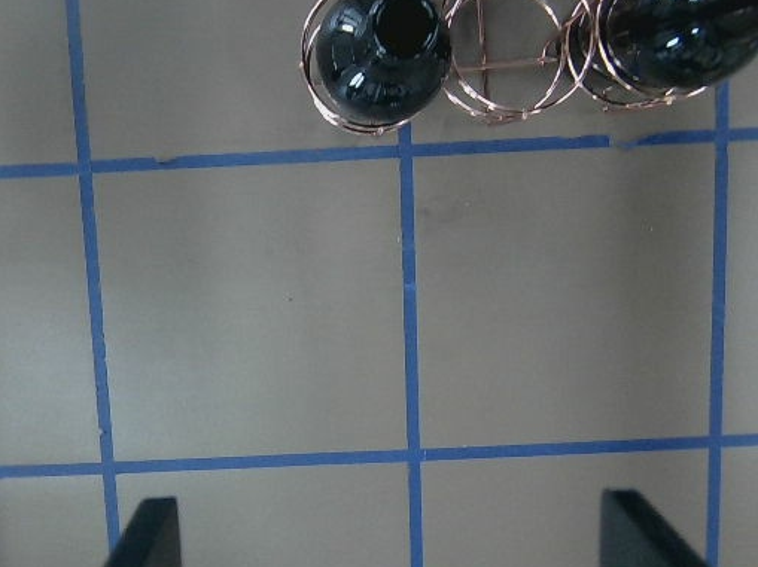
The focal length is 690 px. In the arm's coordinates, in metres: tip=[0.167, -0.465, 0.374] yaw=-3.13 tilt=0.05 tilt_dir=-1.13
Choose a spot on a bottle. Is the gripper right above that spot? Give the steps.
Bottle: pixel (381, 45)
Where the gripper would land: (361, 306)
Error right in the image: about 0.007 m
Error up in the image: about 0.135 m
Image right, in the arm's axes = (cos(yaw), sin(yaw)) = (cos(-3.13), sin(-3.13)) = (-1.000, -0.012)
Image up, in the arm's axes = (-sin(yaw), cos(yaw)) = (0.012, -1.000)
Move = error right * image right + error up * image up = 0.007 * (-1.000, -0.012) + 0.135 * (0.012, -1.000) = (-0.005, -0.135) m
New position = tip + move = (0.167, -0.465) + (-0.005, -0.135) = (0.162, -0.600) m
Distance to move = sqrt((-0.005)^2 + (-0.135)^2) = 0.135 m
Lined up (within 0.02 m)? 0.135 >= 0.02, so no
